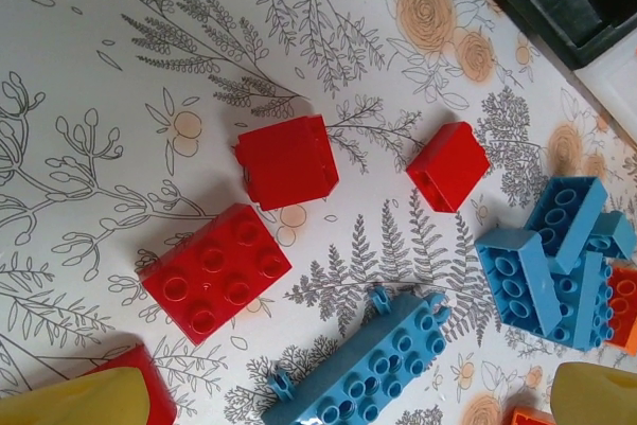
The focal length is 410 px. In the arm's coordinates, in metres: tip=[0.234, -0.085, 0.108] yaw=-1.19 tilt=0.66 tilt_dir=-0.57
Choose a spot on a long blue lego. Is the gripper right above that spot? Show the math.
Long blue lego: pixel (319, 414)
Spot straight below the gripper: (243, 310)
Offset right in the image: about 0.033 m
Offset up in the image: about -0.053 m
Image right, in the arm's axes = (cos(yaw), sin(yaw)) = (cos(-1.19), sin(-1.19)) = (0.372, -0.928)
Image up, in the arm's axes = (-sin(yaw), cos(yaw)) = (0.928, 0.372)
Move = offset right * image right + offset up * image up = 0.033 * (0.372, -0.928) + (-0.053) * (0.928, 0.372) = (-0.037, -0.050) m
New position = tip + move = (0.234, -0.085) + (-0.037, -0.050) = (0.197, -0.135) m
Length of the move = sqrt((-0.037)^2 + (-0.050)^2) = 0.062 m
Lined up (within 0.02 m)? 0.062 >= 0.02, so no
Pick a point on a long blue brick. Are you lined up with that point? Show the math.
Long blue brick: pixel (512, 258)
Spot straight below the gripper: (243, 310)
Offset right in the image: about 0.158 m
Offset up in the image: about 0.006 m
Image right, in the arm's axes = (cos(yaw), sin(yaw)) = (cos(-1.19), sin(-1.19)) = (0.372, -0.928)
Image up, in the arm's axes = (-sin(yaw), cos(yaw)) = (0.928, 0.372)
Move = offset right * image right + offset up * image up = 0.158 * (0.372, -0.928) + 0.006 * (0.928, 0.372) = (0.064, -0.144) m
New position = tip + move = (0.234, -0.085) + (0.064, -0.144) = (0.298, -0.229) m
Length of the move = sqrt(0.064^2 + (-0.144)^2) = 0.158 m
Lined up (within 0.02 m)? 0.158 >= 0.02, so no
